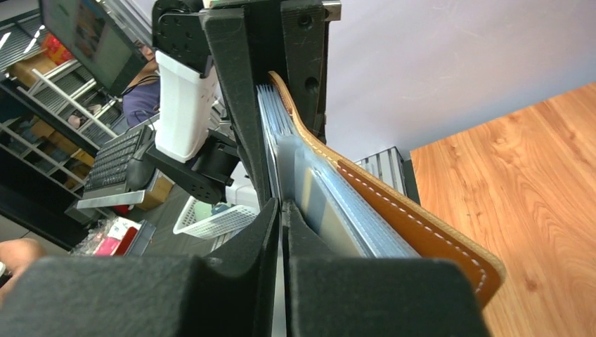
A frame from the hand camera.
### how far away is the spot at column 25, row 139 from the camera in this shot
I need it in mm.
3776 mm.

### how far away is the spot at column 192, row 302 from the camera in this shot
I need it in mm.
Its depth is about 33 mm.

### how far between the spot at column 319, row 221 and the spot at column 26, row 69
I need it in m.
I'd say 4.629 m.

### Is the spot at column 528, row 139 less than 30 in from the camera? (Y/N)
Y

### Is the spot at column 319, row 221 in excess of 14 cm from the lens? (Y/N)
N

